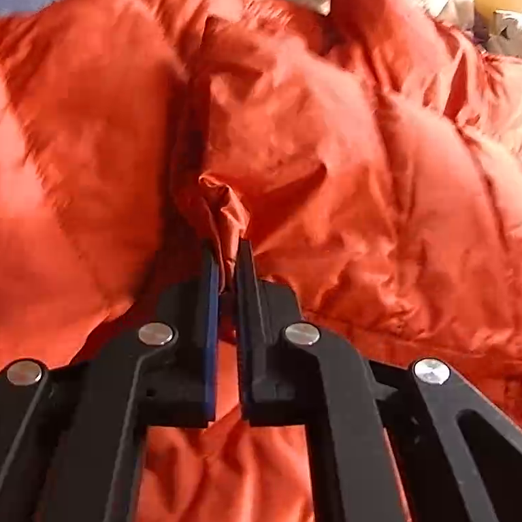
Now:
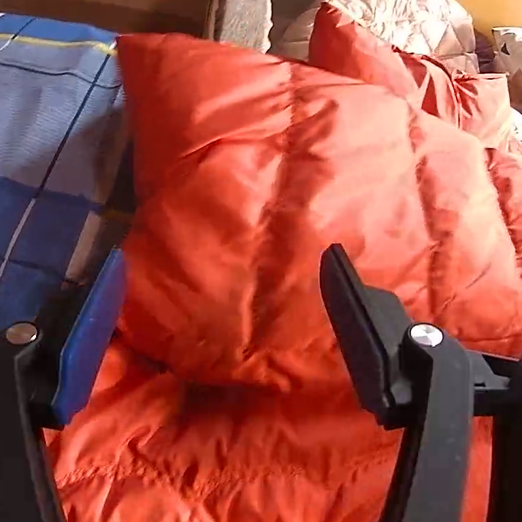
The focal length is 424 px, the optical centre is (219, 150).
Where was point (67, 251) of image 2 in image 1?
hidden
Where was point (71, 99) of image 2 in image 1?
hidden
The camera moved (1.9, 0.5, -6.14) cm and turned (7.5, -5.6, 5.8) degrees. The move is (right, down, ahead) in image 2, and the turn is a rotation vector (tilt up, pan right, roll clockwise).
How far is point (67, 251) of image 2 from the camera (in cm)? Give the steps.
In image 1: hidden, so can't triangulate
Estimated depth ≈ 20.2 cm
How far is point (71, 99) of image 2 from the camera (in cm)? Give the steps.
In image 1: hidden, so can't triangulate
Estimated depth ≈ 29.3 cm
